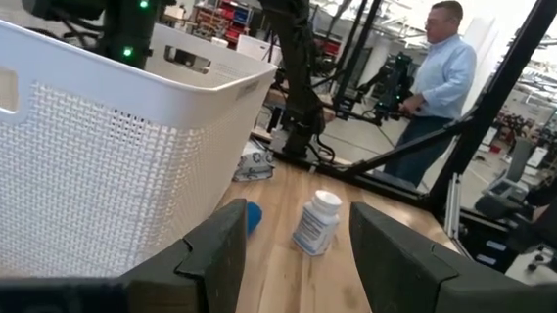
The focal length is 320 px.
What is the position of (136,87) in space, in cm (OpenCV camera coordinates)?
(-7.6, -3.7, 16.9)

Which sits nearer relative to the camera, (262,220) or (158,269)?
(158,269)

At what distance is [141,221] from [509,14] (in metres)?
5.072

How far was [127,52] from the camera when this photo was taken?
37.5cm

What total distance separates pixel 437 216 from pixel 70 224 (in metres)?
0.779

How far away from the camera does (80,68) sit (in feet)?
0.551

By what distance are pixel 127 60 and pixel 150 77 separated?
0.254 metres

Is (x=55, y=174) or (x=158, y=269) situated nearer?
(x=158, y=269)

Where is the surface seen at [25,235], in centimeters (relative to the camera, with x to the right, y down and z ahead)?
(-17.9, 5.6, 21.9)

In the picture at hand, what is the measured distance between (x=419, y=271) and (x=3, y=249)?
28.7 centimetres

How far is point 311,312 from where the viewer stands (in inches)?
14.03

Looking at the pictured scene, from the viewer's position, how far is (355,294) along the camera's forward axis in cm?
40.8

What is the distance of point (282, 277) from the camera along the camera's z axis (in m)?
0.395

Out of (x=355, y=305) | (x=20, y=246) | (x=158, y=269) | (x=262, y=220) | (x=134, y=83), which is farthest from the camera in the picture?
(x=262, y=220)

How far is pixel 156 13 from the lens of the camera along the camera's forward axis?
1.243 ft

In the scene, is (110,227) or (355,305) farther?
(355,305)

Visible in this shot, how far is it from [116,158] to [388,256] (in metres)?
0.167

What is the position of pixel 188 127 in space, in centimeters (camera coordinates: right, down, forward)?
(-5.2, -1.7, 18.3)

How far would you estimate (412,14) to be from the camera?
4516 millimetres

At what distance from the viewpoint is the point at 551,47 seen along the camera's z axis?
436.0 centimetres

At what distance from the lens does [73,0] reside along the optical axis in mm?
313

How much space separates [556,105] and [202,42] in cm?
549.2

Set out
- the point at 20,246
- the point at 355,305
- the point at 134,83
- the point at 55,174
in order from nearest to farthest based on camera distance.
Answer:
1. the point at 134,83
2. the point at 55,174
3. the point at 20,246
4. the point at 355,305
